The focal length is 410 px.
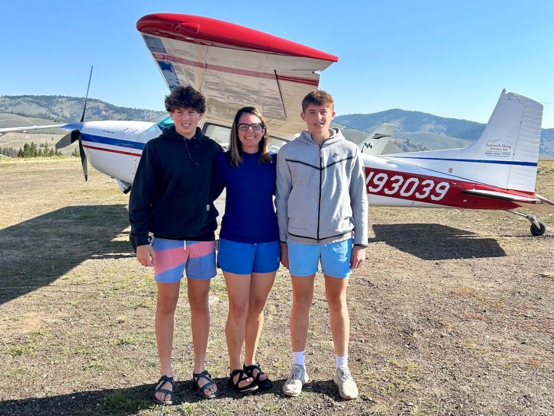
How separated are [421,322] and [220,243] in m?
2.12

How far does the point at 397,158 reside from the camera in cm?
712

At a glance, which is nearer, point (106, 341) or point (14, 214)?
point (106, 341)

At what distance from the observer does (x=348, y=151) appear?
7.70ft

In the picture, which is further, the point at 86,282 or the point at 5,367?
the point at 86,282

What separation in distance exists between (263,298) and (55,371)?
1.49 m

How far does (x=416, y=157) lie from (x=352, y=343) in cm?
475

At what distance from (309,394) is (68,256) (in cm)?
431

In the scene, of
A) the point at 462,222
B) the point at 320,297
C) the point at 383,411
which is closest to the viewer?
the point at 383,411

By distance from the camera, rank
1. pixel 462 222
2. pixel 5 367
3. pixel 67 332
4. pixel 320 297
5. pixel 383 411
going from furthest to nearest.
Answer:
1. pixel 462 222
2. pixel 320 297
3. pixel 67 332
4. pixel 5 367
5. pixel 383 411

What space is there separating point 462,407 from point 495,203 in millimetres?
5207

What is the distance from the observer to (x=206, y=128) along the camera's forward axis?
6.00 metres

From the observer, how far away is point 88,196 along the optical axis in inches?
426

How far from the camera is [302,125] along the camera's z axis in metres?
5.50

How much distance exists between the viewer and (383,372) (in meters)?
2.69

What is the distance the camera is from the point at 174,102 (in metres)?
2.23

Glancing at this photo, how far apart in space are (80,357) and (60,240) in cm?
410

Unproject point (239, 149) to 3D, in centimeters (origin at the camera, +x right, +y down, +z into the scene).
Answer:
(-21, -34, 232)

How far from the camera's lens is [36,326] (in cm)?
334

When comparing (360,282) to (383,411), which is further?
(360,282)

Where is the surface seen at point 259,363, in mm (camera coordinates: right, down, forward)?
(-118, 1071, 2795)

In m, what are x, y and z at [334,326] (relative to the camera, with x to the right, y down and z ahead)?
(0.35, 0.72, 2.46)

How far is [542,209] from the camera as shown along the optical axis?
6.52m
